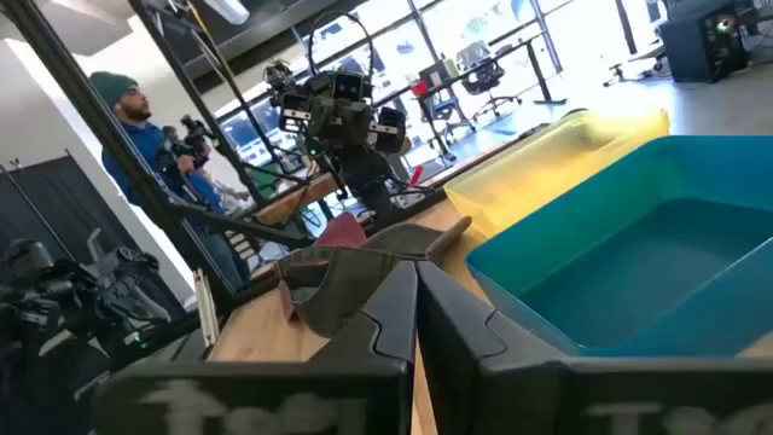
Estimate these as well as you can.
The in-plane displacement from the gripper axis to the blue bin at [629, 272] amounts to 8.3 inches right and 4.5 inches down.
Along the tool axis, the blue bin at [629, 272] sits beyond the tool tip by 8.6 inches.
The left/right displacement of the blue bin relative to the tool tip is 8.3 inches right.
